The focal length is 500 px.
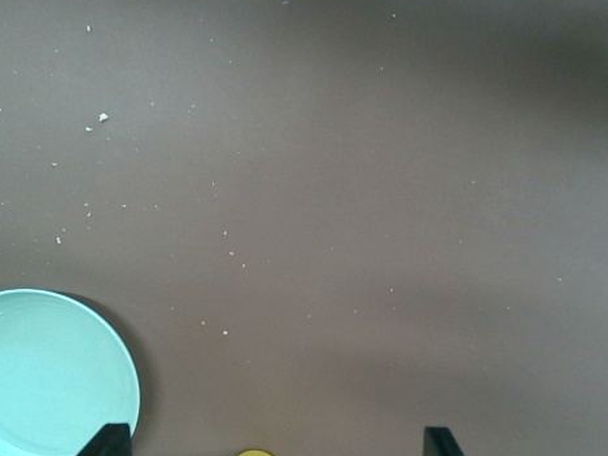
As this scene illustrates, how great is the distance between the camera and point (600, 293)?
0.47 metres

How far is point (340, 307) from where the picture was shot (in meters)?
0.48

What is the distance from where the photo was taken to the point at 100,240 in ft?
1.57

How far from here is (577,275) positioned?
0.47 metres

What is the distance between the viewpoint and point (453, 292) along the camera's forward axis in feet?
1.55

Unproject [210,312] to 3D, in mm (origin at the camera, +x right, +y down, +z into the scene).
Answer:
(-89, 82, 480)

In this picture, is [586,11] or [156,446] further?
[156,446]

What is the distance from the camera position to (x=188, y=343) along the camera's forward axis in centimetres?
48.3

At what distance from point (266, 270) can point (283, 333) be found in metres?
0.06

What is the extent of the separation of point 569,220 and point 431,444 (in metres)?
0.40

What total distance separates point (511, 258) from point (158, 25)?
38.9 centimetres

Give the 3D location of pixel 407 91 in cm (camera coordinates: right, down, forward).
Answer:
(9.4, -12.4, 46.0)

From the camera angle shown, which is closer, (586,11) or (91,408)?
(586,11)

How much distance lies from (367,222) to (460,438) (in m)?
0.24

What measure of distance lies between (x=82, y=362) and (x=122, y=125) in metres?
0.23

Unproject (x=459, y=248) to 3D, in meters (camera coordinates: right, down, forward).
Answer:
(0.147, 0.019, 0.470)

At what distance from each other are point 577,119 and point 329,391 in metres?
0.35

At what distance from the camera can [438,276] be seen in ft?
1.55

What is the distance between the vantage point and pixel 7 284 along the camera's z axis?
0.48 m

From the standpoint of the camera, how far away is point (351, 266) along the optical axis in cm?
47.4
